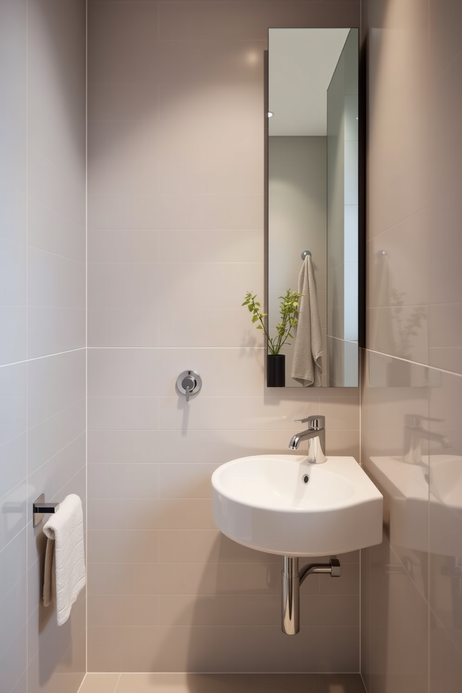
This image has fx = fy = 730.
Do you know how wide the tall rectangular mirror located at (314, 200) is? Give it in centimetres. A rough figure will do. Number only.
25

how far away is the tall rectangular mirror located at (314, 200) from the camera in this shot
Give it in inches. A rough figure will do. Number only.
82

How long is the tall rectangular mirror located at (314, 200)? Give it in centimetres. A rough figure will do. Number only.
102

